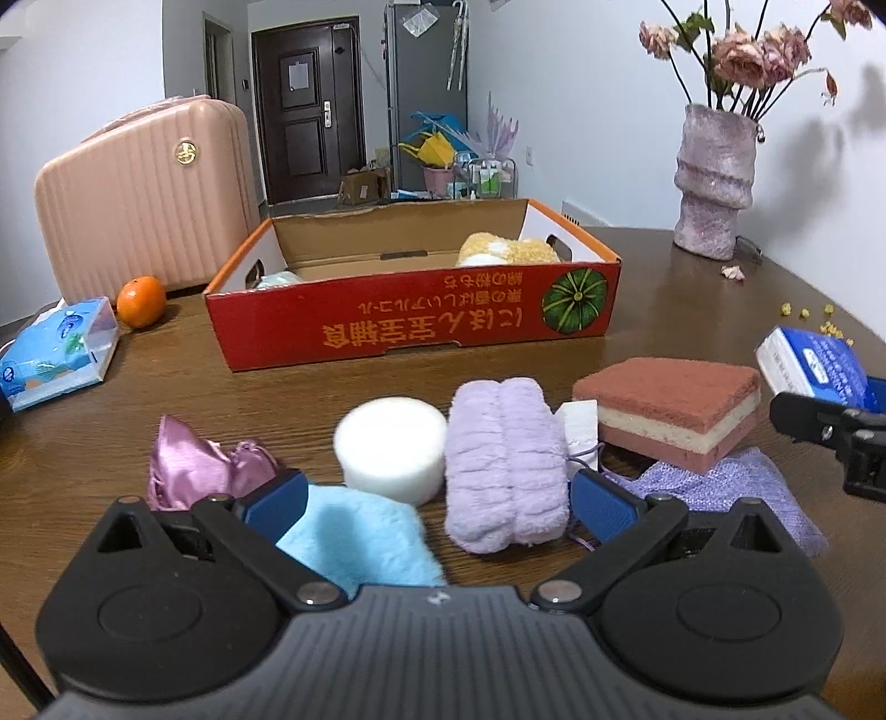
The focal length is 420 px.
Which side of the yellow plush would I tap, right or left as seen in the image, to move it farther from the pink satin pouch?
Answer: left
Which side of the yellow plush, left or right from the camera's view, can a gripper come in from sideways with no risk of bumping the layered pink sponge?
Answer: left
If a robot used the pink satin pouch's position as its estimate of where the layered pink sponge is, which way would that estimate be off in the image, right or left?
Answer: left
